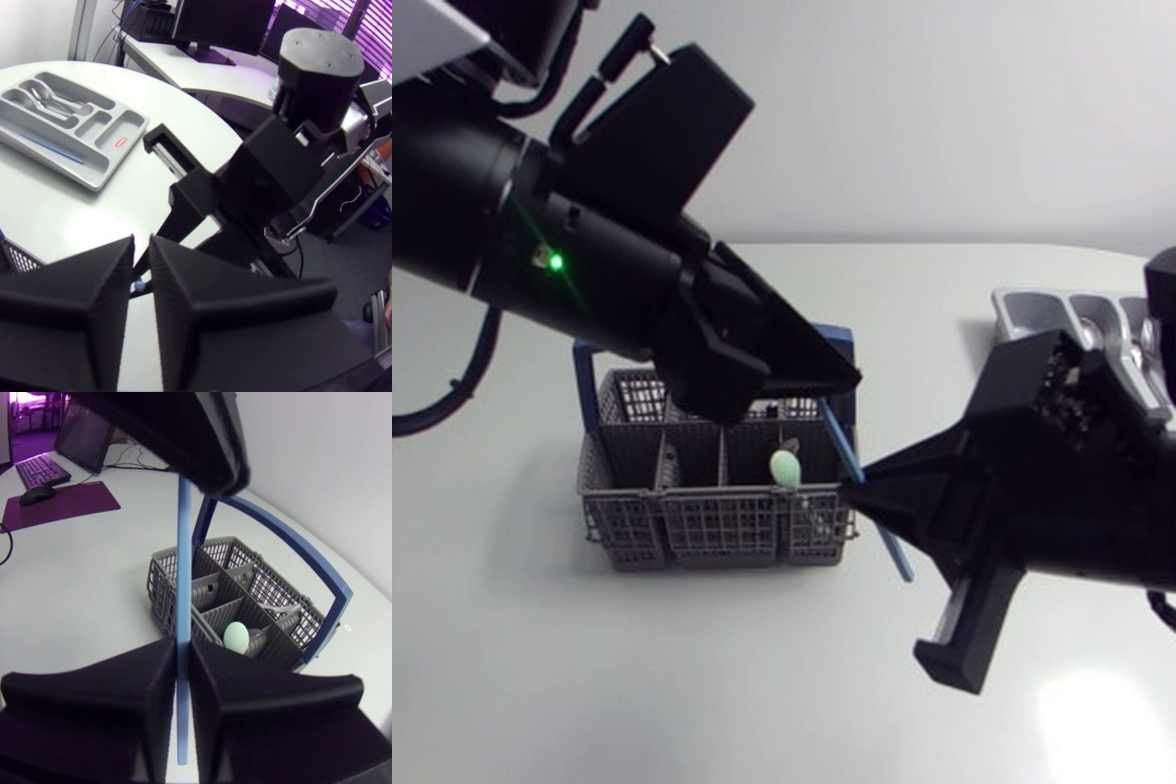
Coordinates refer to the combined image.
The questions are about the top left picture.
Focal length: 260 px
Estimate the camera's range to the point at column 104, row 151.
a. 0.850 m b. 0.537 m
b.
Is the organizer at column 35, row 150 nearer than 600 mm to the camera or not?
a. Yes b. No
a.
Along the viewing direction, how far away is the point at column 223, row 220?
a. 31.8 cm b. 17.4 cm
b.
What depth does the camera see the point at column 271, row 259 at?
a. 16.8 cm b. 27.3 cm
a.
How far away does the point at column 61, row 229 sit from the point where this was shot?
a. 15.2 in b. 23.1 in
a.
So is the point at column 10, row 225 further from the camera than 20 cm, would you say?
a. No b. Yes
b.
